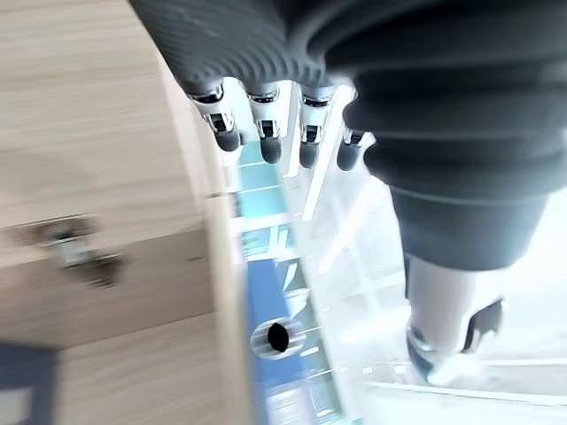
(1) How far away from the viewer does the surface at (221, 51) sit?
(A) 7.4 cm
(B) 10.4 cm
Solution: A
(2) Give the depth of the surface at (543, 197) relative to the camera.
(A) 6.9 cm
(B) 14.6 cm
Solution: A
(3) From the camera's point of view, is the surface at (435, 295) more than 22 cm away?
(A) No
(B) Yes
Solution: A
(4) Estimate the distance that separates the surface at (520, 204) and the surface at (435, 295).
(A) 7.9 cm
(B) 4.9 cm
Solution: B
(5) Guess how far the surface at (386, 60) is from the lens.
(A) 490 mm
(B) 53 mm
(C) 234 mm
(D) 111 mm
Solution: B
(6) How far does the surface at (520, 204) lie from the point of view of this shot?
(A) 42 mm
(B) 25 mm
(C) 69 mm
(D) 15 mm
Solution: C
